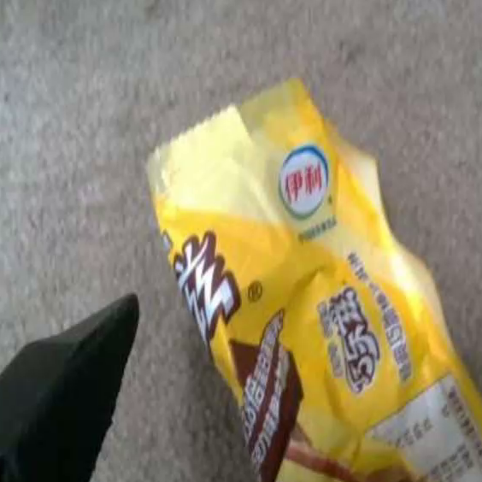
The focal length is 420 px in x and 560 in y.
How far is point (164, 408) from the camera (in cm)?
14.4
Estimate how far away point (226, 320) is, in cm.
10.7
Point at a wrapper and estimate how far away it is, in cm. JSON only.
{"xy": [338, 355], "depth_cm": 12.3}
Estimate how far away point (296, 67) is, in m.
0.156
